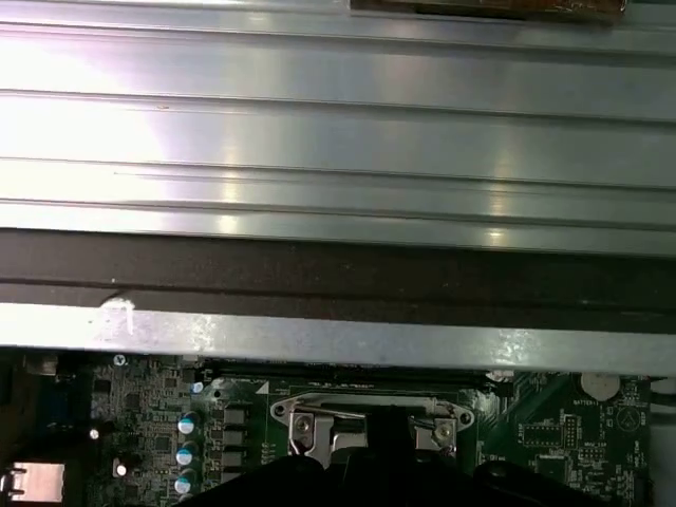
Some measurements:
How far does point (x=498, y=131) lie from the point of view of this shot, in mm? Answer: Its depth is about 241 mm.
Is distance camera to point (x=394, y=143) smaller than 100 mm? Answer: nope
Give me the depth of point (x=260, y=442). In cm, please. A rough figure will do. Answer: 21 cm or so.
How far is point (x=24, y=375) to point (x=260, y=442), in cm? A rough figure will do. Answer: Roughly 11 cm.
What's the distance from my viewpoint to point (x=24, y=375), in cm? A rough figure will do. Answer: It's roughly 19 cm from the lens.
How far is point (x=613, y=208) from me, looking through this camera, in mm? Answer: The depth is 241 mm.
